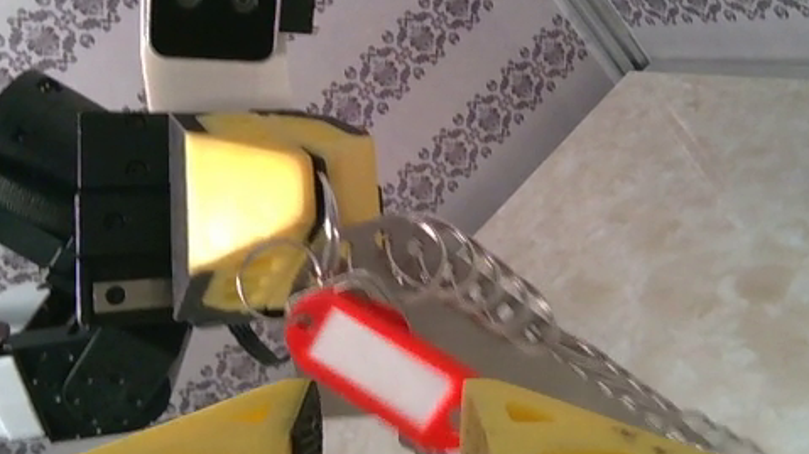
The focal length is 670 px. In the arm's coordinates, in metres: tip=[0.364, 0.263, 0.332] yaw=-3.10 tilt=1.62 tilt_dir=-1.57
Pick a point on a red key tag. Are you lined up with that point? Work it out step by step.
Red key tag: pixel (345, 341)
Going straight down, the gripper lands: below the image
Offset right in the image ~ -0.020 m
Offset up in the image ~ 0.043 m
Image right, in the arm's axes = (cos(yaw), sin(yaw)) = (cos(-3.10), sin(-3.10)) = (-0.999, -0.042)
Image up, in the arm's axes = (-sin(yaw), cos(yaw)) = (0.042, -0.999)
Move = offset right * image right + offset up * image up = -0.020 * (-0.999, -0.042) + 0.043 * (0.042, -0.999) = (0.022, -0.042) m
Goal = tip + move = (0.364, 0.263) + (0.022, -0.042) = (0.386, 0.221) m
Distance to move = sqrt(0.022**2 + (-0.042)**2) = 0.047 m
Lined up (within 0.02 m)? 0.047 >= 0.02, so no
